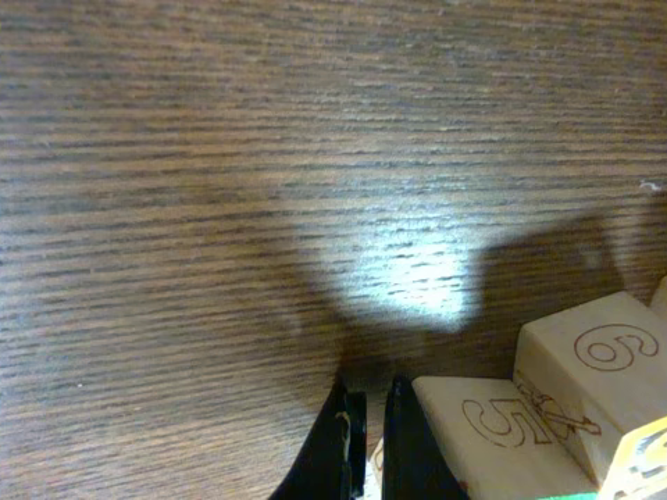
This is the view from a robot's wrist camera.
What is the depth value of the point at (38,421)?
A. 0.15 meters
B. 0.08 meters
Answer: B
Work out how far the point at (399,57) is from the camera's viewpoint.
A. 0.07 meters
B. 0.04 meters
Answer: A
Please determine how far apart the point at (477,43) and the point at (38,421) are.
A. 0.05 meters
B. 0.10 meters
Answer: B
Report the depth value at the point at (227,188).
A. 0.03 meters
B. 0.05 meters
C. 0.02 meters
D. 0.07 meters
Answer: D
Is distance camera to the point at (477,43) smaller than 0.1 meters?
A. Yes
B. No
Answer: A
What's the distance from my viewpoint to the point at (259,85)?
A. 0.06 meters
B. 0.09 meters
Answer: A
From this vantage point, how far off is the point at (82,289)?
A. 0.57 meters
B. 0.28 meters
C. 0.14 meters
D. 0.07 meters
Answer: D
Along the viewing direction, how far away is the point at (388,45)?
A. 0.02 meters
B. 0.04 meters
C. 0.06 meters
D. 0.03 meters
Answer: C
